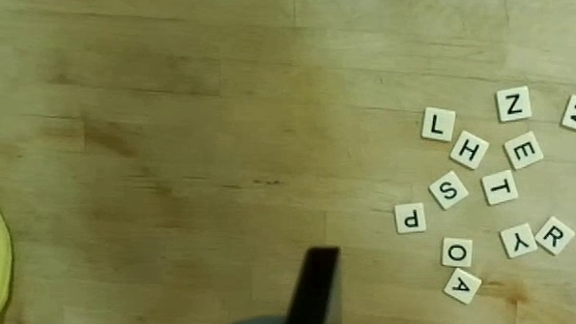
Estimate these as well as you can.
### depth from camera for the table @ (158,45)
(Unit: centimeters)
48.6 cm

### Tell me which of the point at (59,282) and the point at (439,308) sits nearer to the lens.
the point at (439,308)

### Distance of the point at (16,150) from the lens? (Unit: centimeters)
53.7 cm

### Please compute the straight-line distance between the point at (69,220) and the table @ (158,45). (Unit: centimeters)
14.6 cm

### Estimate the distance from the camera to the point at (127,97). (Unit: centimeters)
50.1 cm

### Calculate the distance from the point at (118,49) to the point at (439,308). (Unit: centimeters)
27.3 cm

